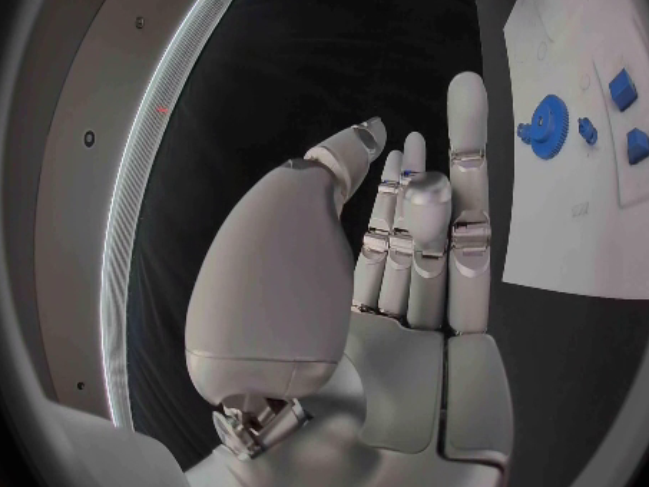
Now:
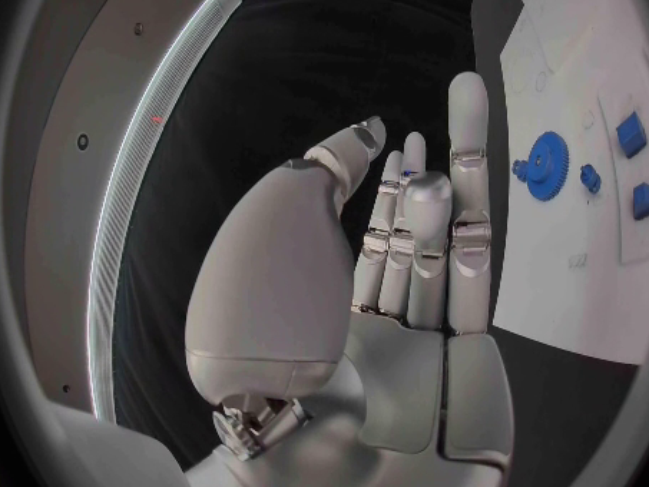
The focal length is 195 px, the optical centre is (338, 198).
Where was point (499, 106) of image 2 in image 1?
[503, 77]
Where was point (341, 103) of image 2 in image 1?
[348, 81]
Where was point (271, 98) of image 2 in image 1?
[277, 79]
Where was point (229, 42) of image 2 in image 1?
[232, 28]
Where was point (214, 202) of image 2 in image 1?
[224, 185]
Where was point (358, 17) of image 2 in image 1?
out of view
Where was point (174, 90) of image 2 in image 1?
[178, 80]
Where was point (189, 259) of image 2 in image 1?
[201, 243]
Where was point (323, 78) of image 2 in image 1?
[328, 57]
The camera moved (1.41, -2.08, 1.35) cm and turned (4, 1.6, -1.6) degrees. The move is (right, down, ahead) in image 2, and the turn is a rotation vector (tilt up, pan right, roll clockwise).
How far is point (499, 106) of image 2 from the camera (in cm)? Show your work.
In image 1: (503, 77)
Lens distortion: too large to triangulate
Estimated depth ≈ 26.7 cm
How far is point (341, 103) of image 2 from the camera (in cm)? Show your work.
In image 1: (348, 81)
Lens distortion: too large to triangulate
Estimated depth ≈ 70.0 cm
